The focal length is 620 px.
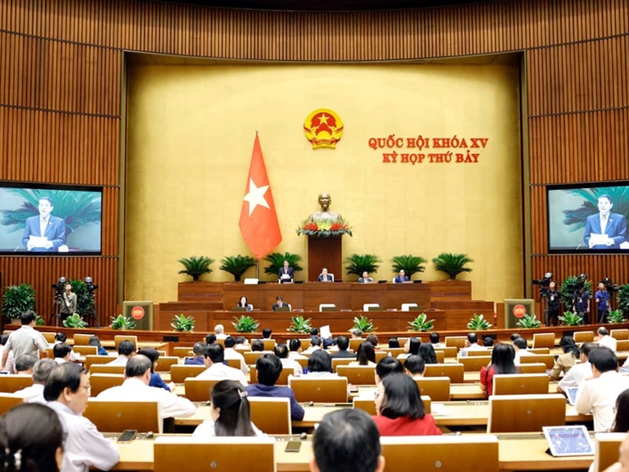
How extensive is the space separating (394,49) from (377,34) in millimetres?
568

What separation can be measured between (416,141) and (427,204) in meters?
1.65

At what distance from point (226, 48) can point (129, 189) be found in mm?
4375

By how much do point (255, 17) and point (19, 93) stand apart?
19.4 feet

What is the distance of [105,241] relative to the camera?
14.7m

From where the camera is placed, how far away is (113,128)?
48.8ft

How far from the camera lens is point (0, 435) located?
1.59 metres

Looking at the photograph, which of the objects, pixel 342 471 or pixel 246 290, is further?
pixel 246 290

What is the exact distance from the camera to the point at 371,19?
51.9 ft

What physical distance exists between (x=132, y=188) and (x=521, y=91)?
10.3m

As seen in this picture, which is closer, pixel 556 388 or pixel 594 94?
pixel 556 388

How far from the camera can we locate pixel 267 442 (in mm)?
2182

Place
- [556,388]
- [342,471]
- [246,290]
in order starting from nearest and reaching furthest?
[342,471] → [556,388] → [246,290]

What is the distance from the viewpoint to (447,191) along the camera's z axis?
1599cm

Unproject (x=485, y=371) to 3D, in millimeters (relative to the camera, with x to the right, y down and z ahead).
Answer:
(1324, 1054, 4777)

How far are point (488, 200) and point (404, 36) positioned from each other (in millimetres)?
4717

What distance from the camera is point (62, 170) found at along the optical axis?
1428cm

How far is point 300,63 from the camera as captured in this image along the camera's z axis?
52.7 ft

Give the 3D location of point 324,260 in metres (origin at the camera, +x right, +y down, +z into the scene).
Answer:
(0.25, 0.61, 15.16)

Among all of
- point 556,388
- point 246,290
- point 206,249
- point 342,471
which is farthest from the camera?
point 206,249

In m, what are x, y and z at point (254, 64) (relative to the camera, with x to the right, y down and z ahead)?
(-1.57, -4.47, 16.10)

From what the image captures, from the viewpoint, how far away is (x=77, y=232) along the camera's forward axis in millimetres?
14428

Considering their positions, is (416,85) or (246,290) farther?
(416,85)
